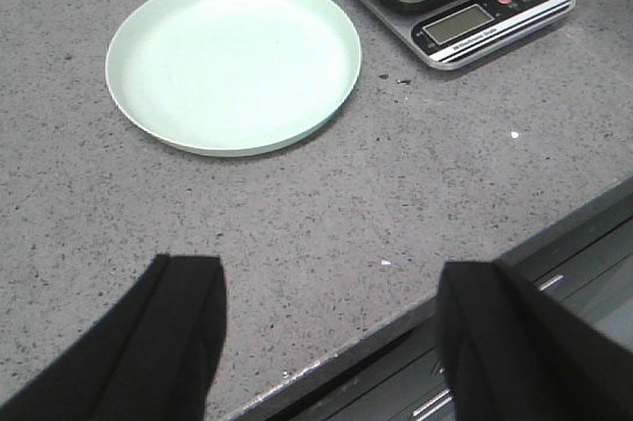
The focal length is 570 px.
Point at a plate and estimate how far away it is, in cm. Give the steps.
Position in the image: (232, 66)
Edges: (105, 65), (359, 65)
Size in pixels = 359 - 105 = 254 px
True size ≈ 18.0 cm
Depth = focal length * true size / size in pixels = 570 * 18.0 / 254 = 40.4 cm
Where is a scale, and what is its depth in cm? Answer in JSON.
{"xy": [453, 25], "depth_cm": 43.8}
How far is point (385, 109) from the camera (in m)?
0.413
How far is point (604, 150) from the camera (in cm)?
39.4
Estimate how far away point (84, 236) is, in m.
0.348
